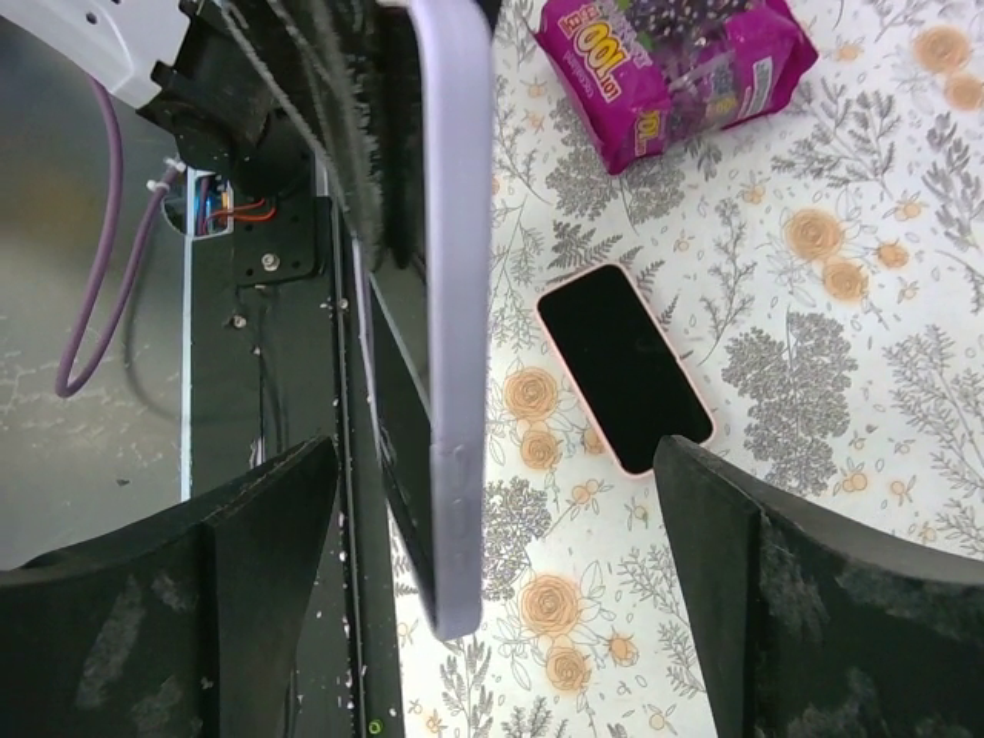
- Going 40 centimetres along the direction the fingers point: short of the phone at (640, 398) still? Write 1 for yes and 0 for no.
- 0
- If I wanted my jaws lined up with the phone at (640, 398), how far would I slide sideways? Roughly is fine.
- Right by 10 centimetres
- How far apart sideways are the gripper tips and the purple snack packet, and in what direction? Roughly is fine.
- Right by 11 centimetres
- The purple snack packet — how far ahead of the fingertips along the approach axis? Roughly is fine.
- 33 centimetres
